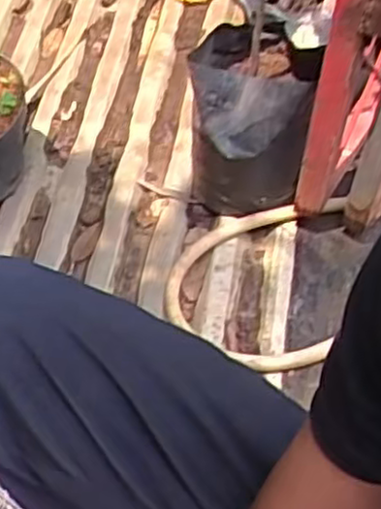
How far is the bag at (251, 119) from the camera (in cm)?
98.7
